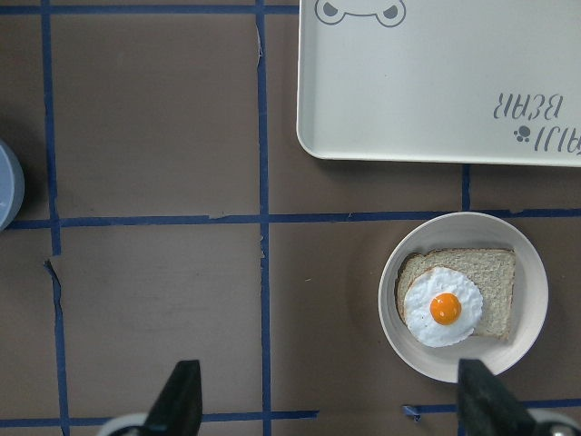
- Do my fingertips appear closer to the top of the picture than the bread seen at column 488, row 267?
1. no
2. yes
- 1
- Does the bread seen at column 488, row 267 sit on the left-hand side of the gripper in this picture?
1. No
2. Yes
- 1
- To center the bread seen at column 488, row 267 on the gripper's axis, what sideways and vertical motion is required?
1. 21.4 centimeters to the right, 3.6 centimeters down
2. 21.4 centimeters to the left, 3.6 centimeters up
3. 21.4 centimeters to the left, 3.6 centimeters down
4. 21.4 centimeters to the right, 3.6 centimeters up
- 1
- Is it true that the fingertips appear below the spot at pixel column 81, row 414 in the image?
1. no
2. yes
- 1
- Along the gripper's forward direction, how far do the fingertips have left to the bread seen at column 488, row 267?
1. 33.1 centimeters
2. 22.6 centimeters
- 1
